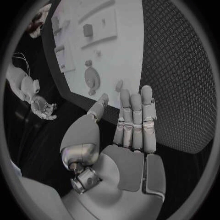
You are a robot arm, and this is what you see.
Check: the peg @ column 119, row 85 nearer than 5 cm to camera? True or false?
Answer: False.
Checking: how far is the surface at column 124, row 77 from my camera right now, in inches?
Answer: ~5.4 in.
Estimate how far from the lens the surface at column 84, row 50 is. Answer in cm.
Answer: ~13.9 cm.
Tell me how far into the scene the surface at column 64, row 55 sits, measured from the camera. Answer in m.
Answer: ~0.164 m.
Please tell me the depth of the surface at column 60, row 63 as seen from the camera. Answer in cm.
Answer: ~19.8 cm.
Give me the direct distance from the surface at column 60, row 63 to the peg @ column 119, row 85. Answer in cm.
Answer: ~29.3 cm.
